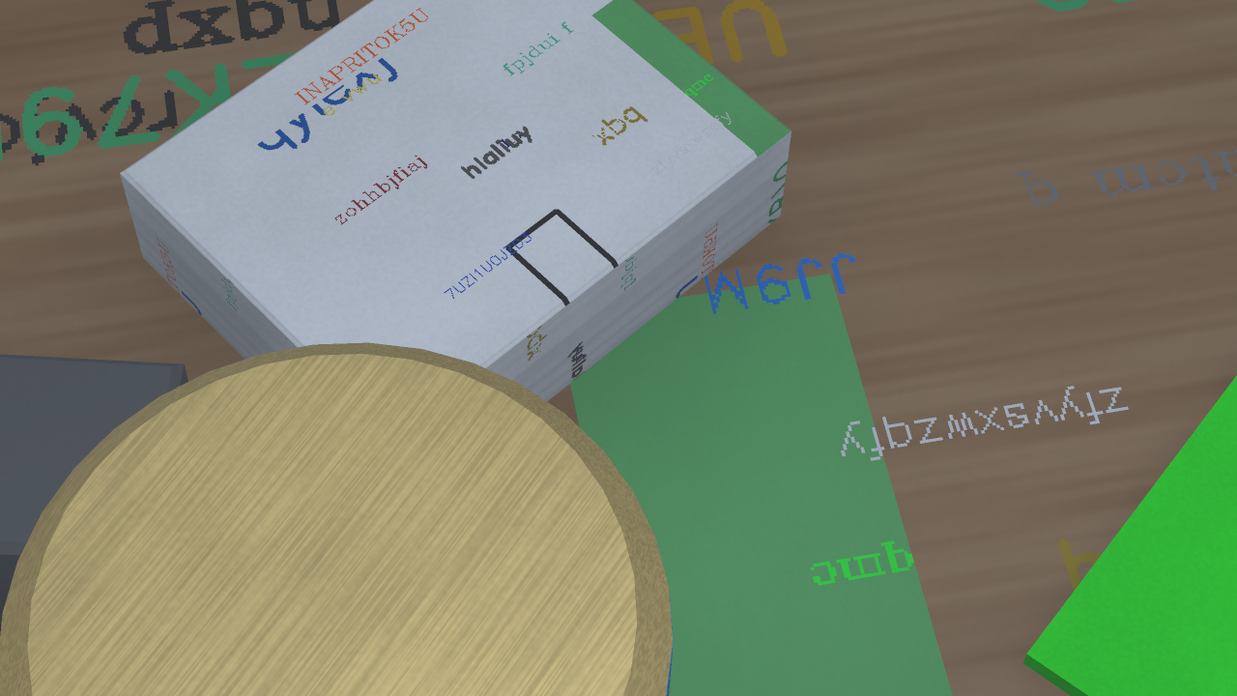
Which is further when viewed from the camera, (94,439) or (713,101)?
(713,101)

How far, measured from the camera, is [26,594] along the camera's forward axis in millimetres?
258

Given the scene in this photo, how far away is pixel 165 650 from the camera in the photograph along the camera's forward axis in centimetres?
25.3

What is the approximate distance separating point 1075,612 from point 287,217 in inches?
5.59

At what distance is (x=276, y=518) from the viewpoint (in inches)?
10.31

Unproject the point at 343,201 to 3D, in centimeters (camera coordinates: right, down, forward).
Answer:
(-4.5, -2.4, 38.6)

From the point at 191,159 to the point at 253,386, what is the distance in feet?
0.420

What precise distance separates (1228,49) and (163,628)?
10.33 inches

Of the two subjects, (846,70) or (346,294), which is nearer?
(346,294)

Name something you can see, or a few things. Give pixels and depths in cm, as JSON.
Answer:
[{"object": "box", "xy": [463, 186], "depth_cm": 38.8}]

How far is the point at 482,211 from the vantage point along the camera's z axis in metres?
0.386

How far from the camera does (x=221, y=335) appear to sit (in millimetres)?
402

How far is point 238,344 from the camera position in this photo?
398mm

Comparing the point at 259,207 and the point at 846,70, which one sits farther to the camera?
the point at 846,70

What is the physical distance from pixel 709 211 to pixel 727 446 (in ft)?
0.129

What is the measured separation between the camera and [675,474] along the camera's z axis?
39.1 centimetres

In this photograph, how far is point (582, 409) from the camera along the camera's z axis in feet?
1.303

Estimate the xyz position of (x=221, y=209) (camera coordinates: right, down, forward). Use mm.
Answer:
(-65, -23, 385)
